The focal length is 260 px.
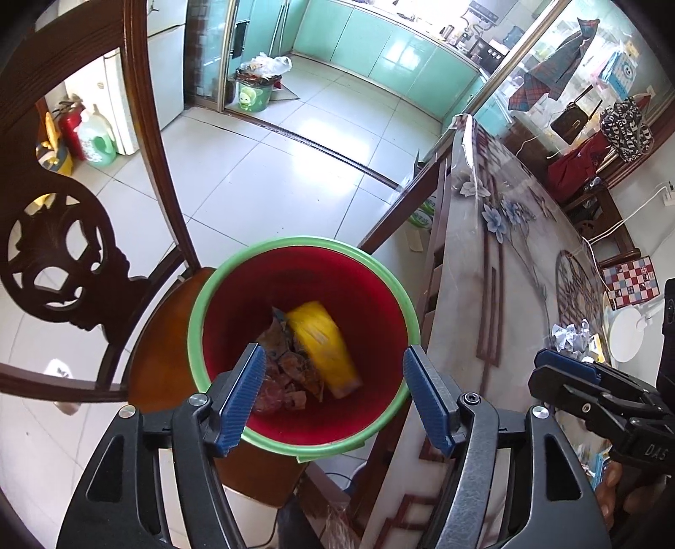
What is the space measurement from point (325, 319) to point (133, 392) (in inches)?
16.80

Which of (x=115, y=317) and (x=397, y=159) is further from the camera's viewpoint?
(x=397, y=159)

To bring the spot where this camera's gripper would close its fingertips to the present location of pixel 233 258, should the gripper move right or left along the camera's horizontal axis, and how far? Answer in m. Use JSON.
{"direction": "left", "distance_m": 0.104}

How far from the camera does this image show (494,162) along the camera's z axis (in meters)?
0.421

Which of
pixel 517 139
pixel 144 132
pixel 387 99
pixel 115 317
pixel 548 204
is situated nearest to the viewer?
pixel 144 132

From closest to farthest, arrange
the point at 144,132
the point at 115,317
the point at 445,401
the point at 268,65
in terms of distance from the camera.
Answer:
1. the point at 445,401
2. the point at 144,132
3. the point at 115,317
4. the point at 268,65

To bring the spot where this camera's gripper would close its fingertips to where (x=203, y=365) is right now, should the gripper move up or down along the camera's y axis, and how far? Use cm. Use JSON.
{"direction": "down", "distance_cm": 4.5}

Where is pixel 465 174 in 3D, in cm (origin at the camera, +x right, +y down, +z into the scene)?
(22.2, -17.3, 37.0)

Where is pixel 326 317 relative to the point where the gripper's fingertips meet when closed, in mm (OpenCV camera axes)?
(-7, 9, 155)

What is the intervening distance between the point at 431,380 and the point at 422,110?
2712 mm

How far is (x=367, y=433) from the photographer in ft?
0.752

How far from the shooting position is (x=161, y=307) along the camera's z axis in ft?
1.464

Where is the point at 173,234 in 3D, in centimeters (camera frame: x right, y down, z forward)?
(-26.7, -7.3, 37.1)

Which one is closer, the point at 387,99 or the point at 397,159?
the point at 397,159

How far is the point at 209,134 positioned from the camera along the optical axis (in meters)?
1.136

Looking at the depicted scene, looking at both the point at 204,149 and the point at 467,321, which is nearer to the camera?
the point at 467,321

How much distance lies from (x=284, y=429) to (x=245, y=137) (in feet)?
4.552

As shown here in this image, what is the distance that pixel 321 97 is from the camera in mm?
1577

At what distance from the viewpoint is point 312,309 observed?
0.288m

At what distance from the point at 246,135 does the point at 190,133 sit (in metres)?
0.326

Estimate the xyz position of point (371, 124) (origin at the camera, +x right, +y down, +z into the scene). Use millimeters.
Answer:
(275, -1099, 1612)

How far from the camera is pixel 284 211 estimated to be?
108.8 centimetres

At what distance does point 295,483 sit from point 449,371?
1.264 ft

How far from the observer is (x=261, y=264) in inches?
11.64

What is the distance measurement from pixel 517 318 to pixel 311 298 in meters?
0.306

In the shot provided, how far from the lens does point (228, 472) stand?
0.343m

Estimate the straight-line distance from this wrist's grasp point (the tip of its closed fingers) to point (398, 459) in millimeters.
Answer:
144
